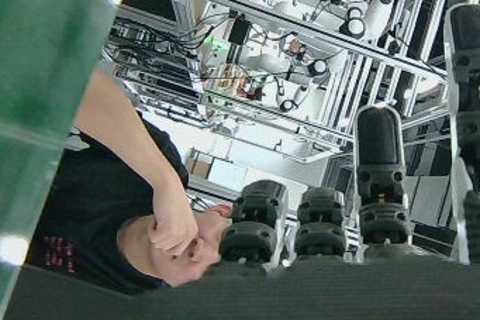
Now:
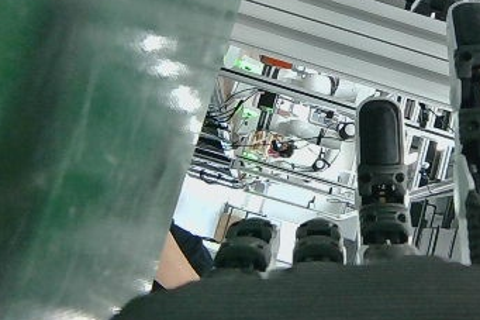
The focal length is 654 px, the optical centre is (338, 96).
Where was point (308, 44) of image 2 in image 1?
out of view
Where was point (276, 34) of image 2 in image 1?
out of view
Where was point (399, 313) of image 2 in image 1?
on the gripper
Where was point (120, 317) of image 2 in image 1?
on the gripper
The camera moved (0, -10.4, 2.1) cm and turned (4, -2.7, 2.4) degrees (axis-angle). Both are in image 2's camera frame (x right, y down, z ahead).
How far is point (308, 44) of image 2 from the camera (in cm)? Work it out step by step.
In image 1: out of view, so can't triangulate
Depth: about 49.2 cm
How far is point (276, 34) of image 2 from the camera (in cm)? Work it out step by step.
In image 1: out of view, so can't triangulate
Depth: about 49.2 cm
